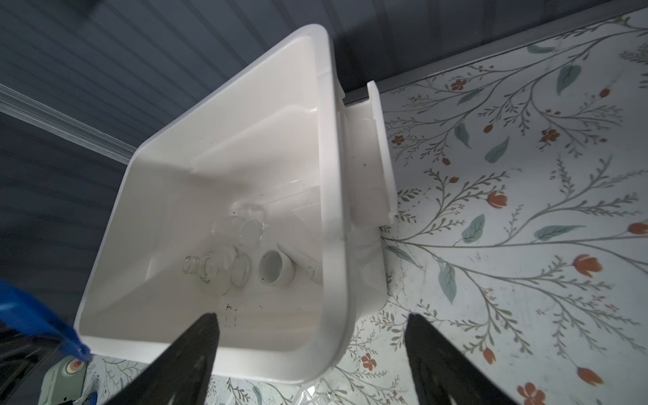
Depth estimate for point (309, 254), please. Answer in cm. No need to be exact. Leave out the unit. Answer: 32
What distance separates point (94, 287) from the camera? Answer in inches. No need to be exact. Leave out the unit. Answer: 10
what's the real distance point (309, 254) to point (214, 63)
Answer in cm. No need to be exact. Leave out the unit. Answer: 34
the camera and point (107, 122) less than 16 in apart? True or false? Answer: false
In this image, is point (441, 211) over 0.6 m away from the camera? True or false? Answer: false
